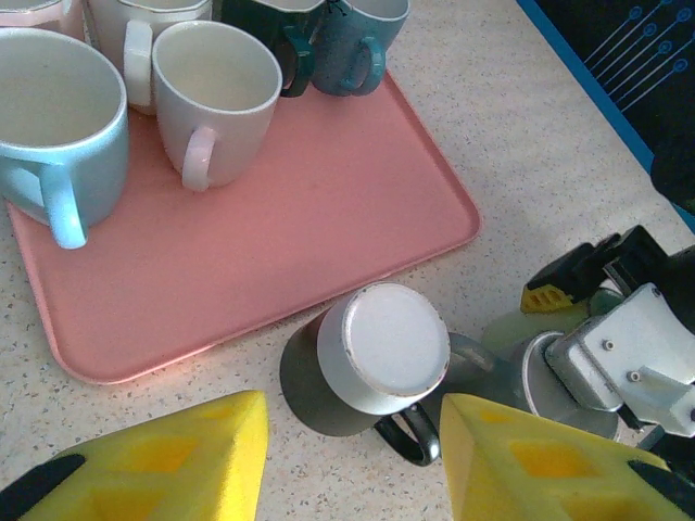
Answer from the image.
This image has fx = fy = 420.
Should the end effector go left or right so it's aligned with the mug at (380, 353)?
right
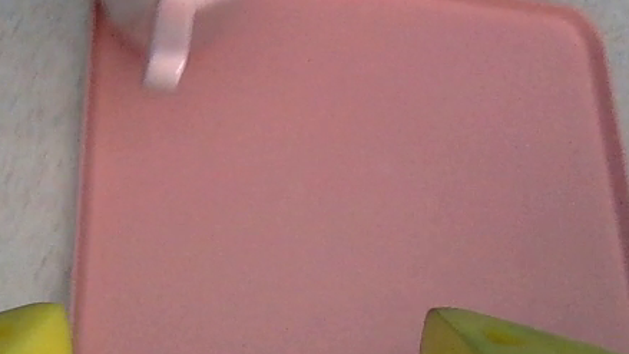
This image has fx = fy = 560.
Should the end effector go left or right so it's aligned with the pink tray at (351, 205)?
right
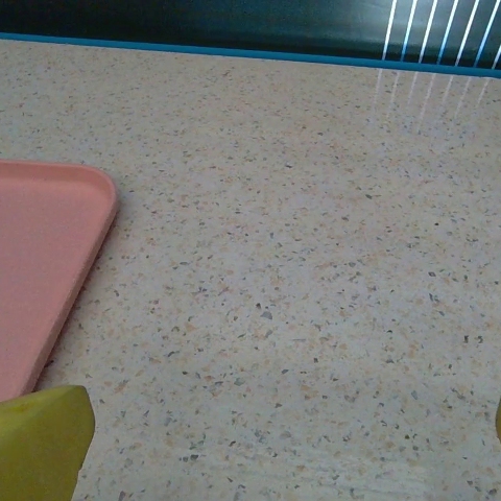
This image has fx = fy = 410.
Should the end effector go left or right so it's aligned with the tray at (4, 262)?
left
